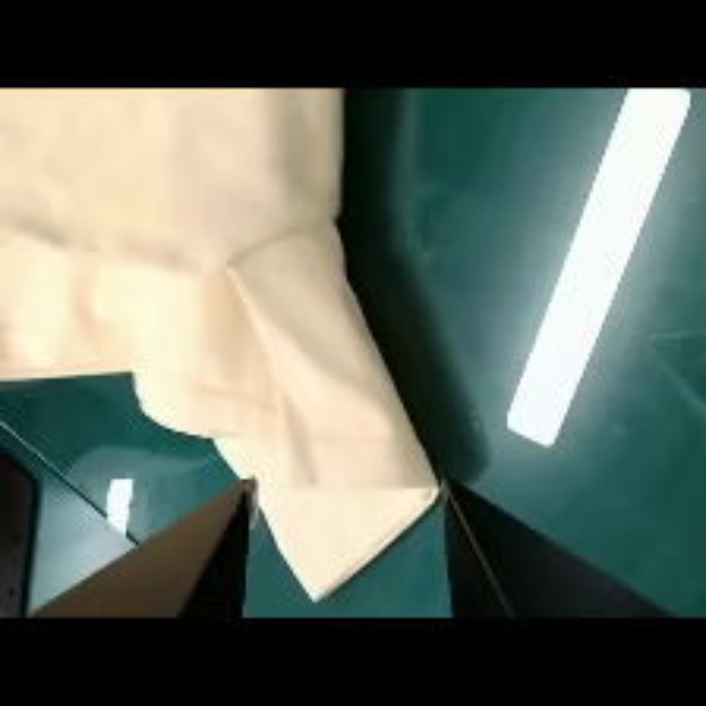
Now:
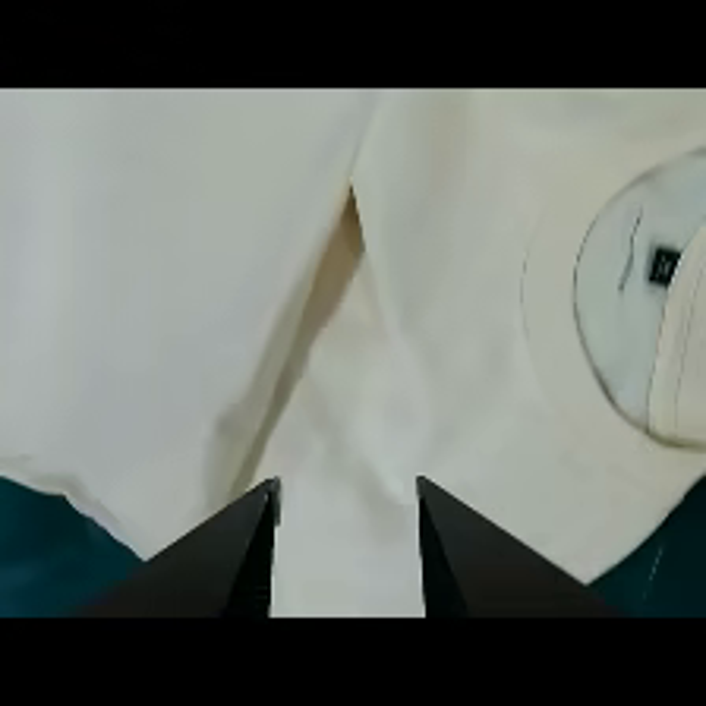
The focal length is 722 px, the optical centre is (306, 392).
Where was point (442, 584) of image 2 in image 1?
on the gripper
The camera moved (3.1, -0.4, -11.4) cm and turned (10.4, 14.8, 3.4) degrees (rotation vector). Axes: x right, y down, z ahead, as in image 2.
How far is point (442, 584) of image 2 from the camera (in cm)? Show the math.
Same point in image 1: it moves with the camera, so can't triangulate
Depth ≈ 13.7 cm
